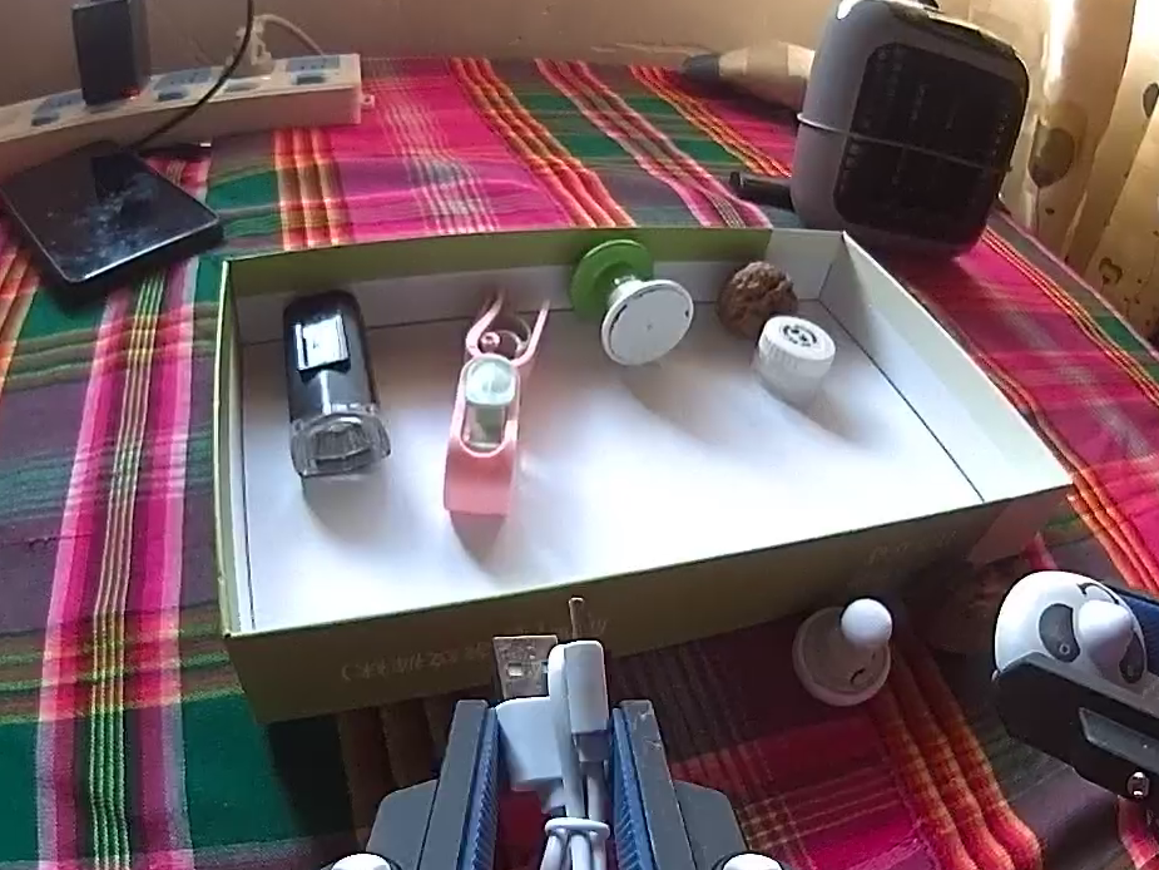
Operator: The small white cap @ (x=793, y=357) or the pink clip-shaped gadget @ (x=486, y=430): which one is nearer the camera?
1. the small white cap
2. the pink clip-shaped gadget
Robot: 2
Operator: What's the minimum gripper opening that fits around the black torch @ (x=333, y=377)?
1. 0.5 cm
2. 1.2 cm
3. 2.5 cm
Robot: 3
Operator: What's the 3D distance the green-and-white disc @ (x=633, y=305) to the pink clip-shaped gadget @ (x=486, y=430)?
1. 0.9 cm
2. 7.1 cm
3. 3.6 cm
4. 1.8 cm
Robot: 2
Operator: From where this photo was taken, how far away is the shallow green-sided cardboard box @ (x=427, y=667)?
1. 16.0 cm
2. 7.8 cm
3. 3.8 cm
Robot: 1
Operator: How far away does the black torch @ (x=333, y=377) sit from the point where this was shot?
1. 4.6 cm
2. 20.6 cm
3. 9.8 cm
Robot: 2
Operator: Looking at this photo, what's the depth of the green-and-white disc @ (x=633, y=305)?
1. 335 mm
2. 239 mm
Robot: 2
